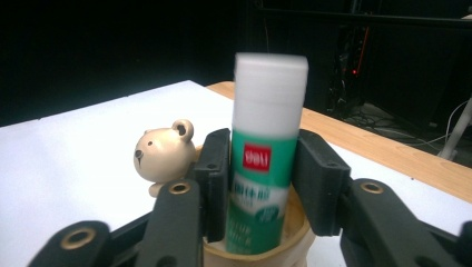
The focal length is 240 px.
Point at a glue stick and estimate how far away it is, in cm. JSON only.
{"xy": [269, 75], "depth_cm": 7.7}
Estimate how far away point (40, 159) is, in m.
0.259
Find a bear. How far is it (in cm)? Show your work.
Pixel: (164, 156)
Opposite edges: (136, 171), (191, 140)
Span in pixels = sqrt((191 - 136)^2 + (171 - 140)^2) = 63 px
Physical span: about 2.6 cm
Distance = focal length * physical span / span in pixels = 240 * 2.6 / 63 = 9.9 cm
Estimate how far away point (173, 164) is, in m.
0.101
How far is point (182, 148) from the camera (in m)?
0.102
